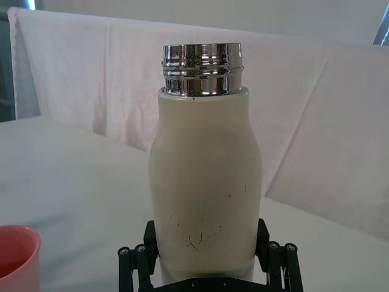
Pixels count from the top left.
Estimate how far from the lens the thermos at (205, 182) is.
about 12.1 cm
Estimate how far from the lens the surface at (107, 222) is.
about 36.8 cm
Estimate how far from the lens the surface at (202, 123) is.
about 11.3 cm
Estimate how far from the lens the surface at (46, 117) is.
about 75.9 cm
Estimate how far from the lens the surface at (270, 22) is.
about 65.8 cm
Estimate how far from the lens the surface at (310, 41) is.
about 43.0 cm
